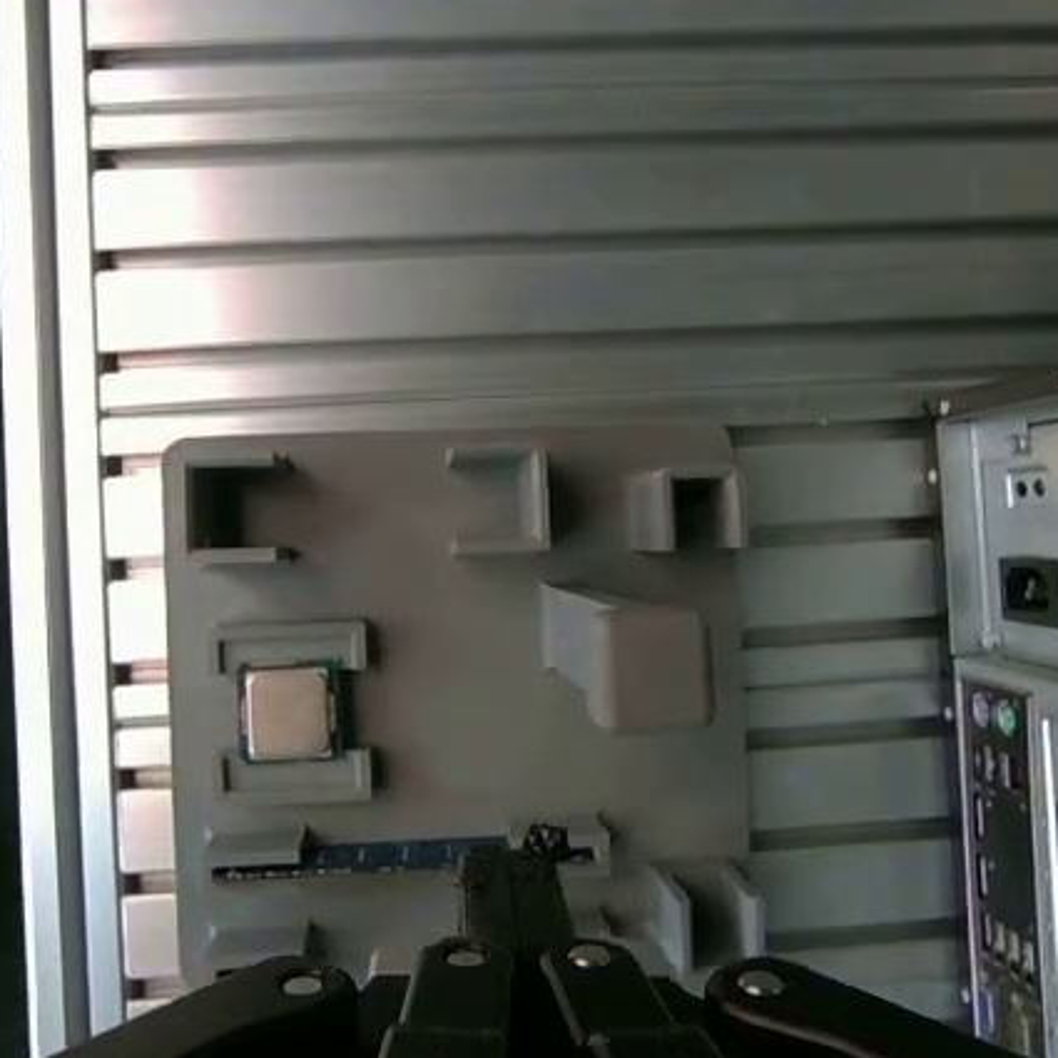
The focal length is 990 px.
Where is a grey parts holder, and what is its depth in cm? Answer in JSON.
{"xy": [431, 536], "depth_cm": 37.6}
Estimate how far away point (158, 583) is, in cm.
37.8
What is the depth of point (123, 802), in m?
0.376
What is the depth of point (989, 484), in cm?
37.4
